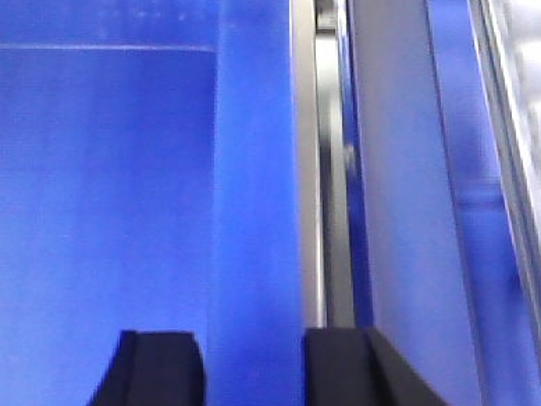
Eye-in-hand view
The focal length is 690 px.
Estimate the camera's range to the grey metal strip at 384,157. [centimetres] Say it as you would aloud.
Twenty-nine centimetres
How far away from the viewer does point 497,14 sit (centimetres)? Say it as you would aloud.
Thirty-eight centimetres
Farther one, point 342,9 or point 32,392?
Point 342,9
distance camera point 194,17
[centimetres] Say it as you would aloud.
Thirty-two centimetres
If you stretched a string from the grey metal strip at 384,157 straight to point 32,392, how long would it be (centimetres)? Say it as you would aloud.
Seventeen centimetres
